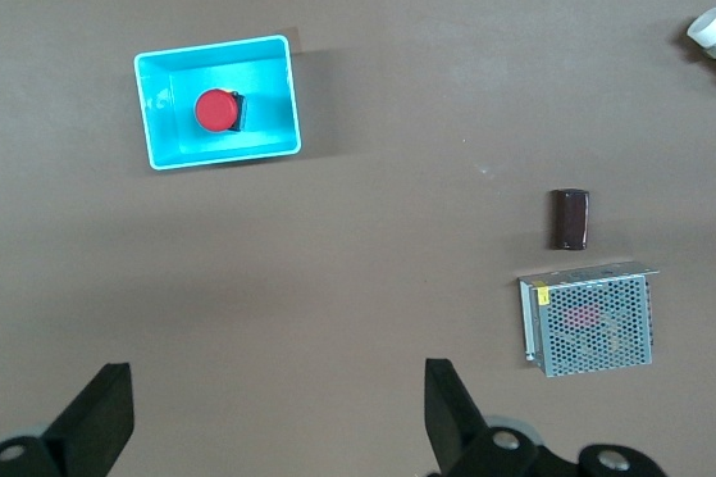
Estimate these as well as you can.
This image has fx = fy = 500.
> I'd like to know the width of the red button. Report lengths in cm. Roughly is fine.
approximately 4 centimeters
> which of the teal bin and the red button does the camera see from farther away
the teal bin
